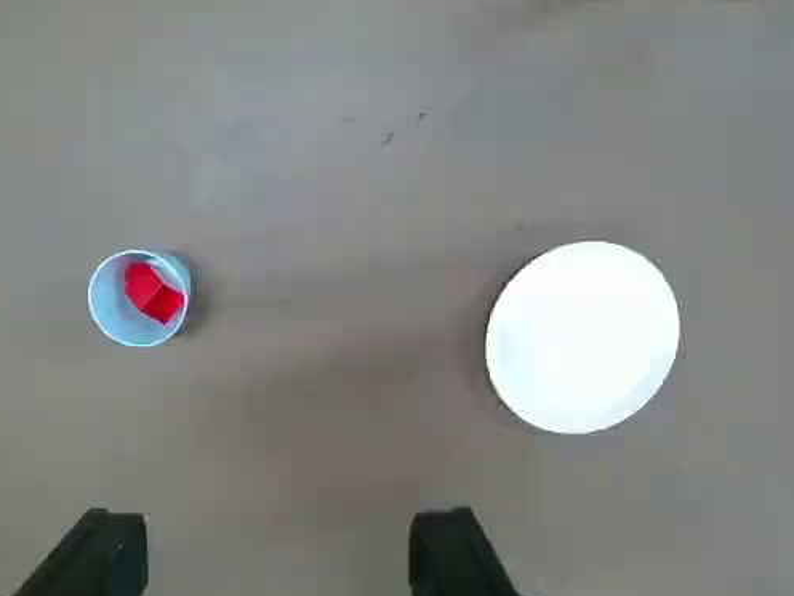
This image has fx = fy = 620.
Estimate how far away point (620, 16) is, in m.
0.528
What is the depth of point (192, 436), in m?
0.595
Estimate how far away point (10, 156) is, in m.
0.530
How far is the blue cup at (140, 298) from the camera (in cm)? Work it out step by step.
True size ≈ 7.8 cm
Edge pixels: (140, 250), (140, 346)
Apparent size = 346 − 250 = 96 px
Depth = focal length × true size ÷ apparent size = 620 × 7.8 ÷ 96 = 50.4 cm
